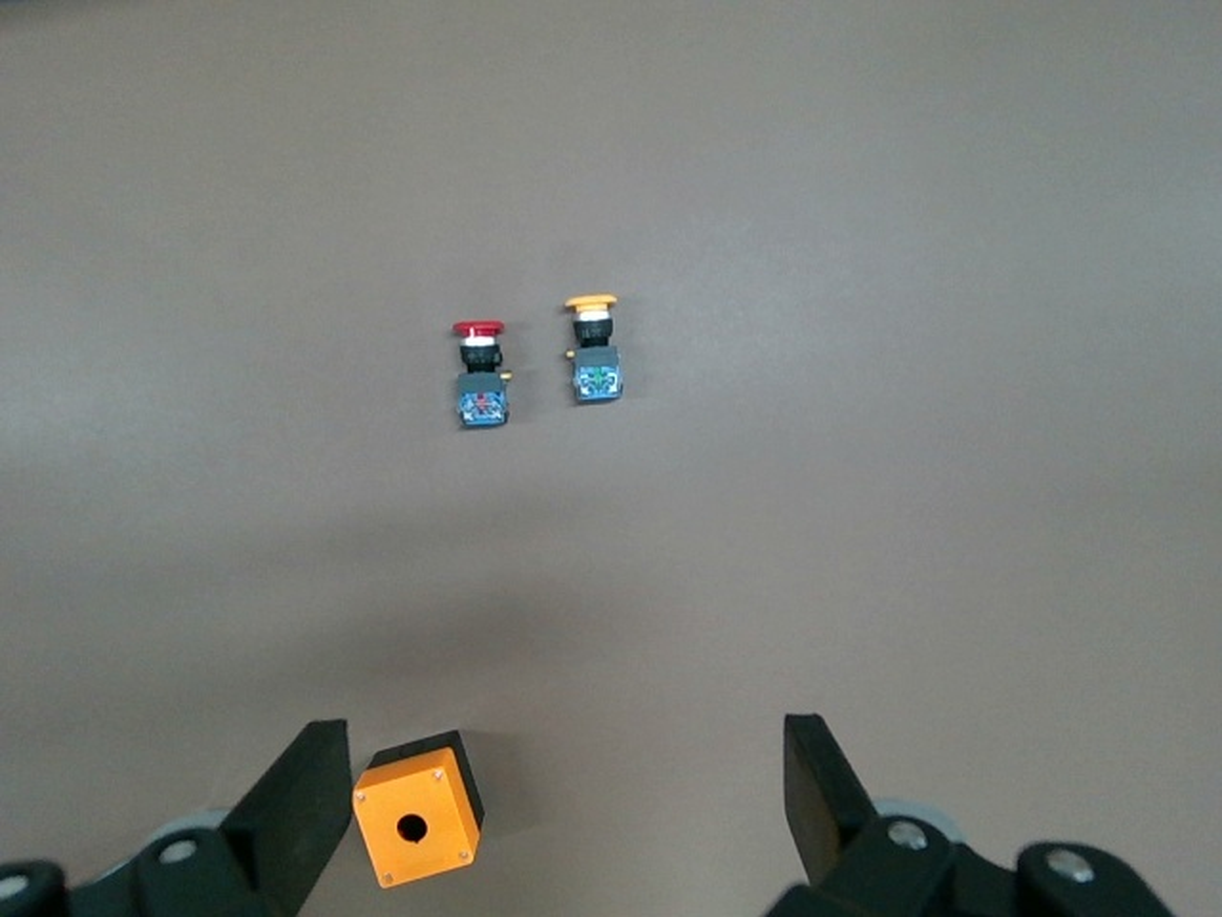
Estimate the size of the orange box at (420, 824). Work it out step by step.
True size ≈ 9.4 cm
Edges: (400, 749), (435, 876)
Size in pixels = √((435 - 400)² + (876 - 749)²) = 132 px
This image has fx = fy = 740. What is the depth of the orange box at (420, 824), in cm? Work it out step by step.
Depth = focal length · true size / size in pixels = 740 · 9.4 / 132 = 52.7 cm
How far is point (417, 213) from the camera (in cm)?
55.7
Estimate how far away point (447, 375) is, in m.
0.569
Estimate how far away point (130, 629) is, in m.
0.577
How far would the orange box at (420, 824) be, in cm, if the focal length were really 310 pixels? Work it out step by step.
Depth = focal length · true size / size in pixels = 310 · 9.4 / 132 = 22.1 cm
